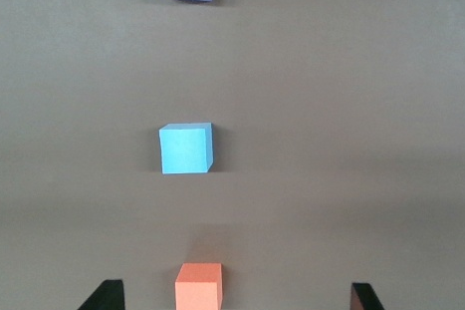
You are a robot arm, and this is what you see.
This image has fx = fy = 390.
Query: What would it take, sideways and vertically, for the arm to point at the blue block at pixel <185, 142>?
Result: left by 3.6 inches, then up by 1.3 inches
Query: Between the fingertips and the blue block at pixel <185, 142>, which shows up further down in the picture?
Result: the fingertips
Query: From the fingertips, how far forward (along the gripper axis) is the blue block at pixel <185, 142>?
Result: about 13.6 inches
